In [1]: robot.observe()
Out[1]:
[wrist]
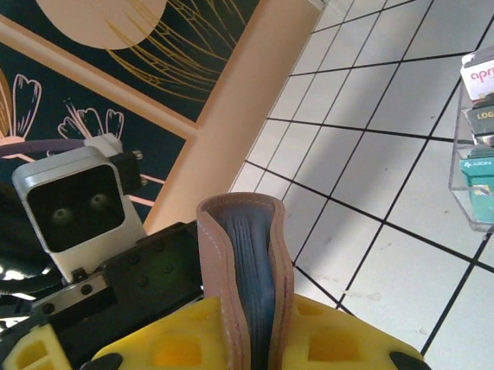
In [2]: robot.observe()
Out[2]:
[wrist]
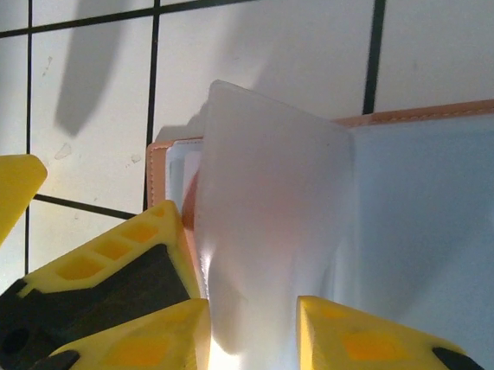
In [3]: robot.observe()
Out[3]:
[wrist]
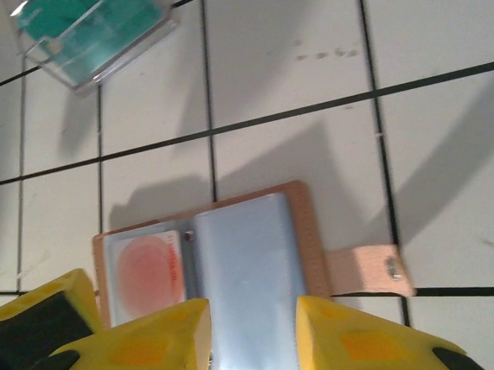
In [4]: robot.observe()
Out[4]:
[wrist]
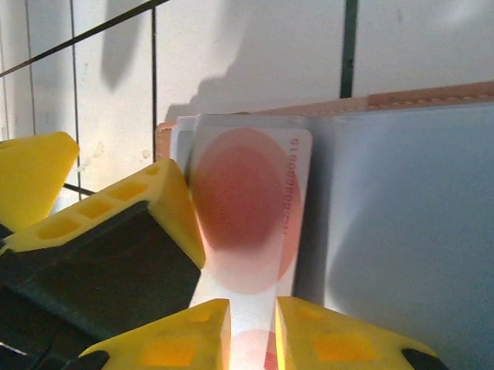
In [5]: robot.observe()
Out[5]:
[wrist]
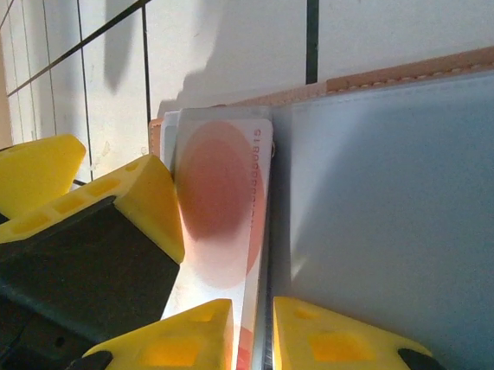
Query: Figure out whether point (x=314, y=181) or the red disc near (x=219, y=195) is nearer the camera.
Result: point (x=314, y=181)
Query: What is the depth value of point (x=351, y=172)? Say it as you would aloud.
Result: eight centimetres
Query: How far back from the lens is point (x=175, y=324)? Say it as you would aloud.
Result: seven centimetres
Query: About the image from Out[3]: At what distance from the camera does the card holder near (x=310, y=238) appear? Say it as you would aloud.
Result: eighteen centimetres
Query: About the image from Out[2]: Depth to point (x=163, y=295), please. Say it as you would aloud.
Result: ten centimetres
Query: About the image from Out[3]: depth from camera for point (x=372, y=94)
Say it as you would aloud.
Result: eighteen centimetres
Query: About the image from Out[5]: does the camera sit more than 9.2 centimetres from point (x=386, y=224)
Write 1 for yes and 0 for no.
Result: 0
